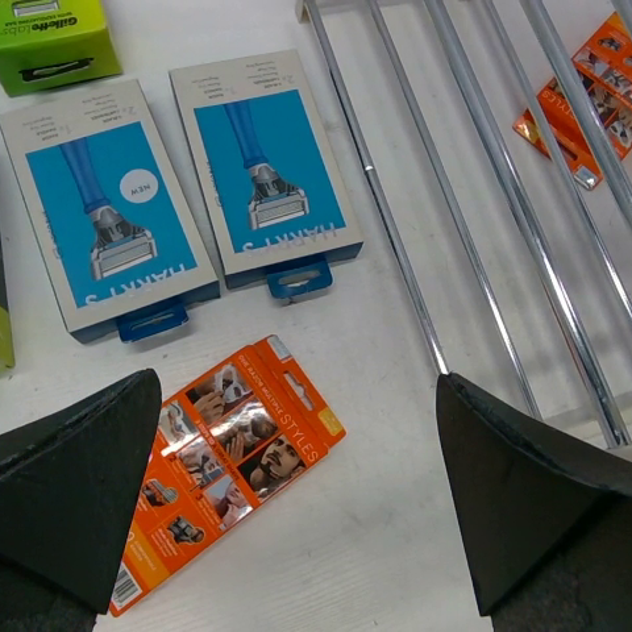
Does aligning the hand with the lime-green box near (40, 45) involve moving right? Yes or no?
no
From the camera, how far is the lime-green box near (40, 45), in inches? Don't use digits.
sixteen inches
